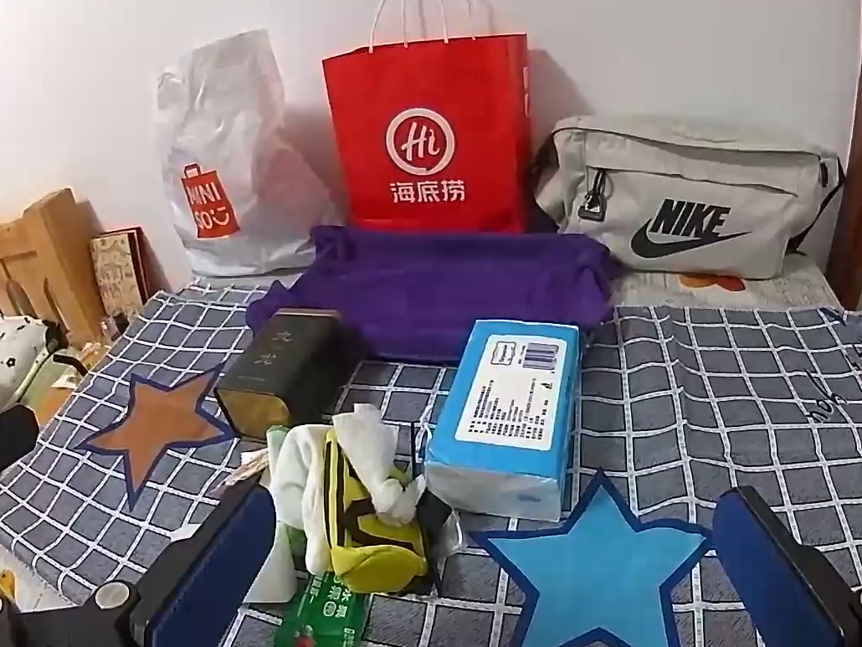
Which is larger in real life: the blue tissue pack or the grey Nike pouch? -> The grey Nike pouch
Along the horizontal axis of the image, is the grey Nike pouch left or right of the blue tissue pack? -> Right
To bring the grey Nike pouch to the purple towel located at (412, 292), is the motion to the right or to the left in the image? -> Left
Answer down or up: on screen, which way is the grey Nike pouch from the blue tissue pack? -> Up
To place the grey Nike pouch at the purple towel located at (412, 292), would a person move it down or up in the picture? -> Down
